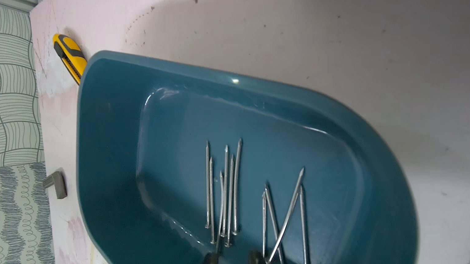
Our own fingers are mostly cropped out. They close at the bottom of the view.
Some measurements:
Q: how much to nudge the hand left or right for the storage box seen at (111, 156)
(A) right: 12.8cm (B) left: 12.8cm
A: (B)
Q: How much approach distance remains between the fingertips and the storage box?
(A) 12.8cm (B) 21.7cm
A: (A)
